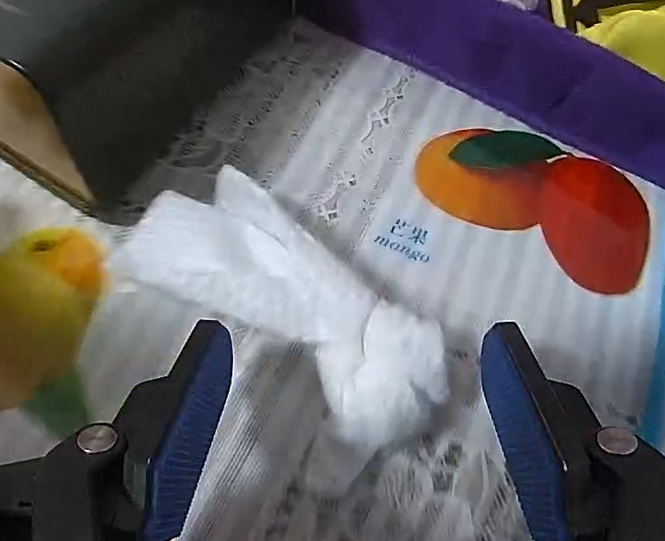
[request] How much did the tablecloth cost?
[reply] Can't tell from the photo
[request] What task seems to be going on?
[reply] Apparently picking up a crumpled white tissue
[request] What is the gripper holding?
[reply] Nothing; its jaws are open
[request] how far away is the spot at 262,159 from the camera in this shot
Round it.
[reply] 0.17 m or so.
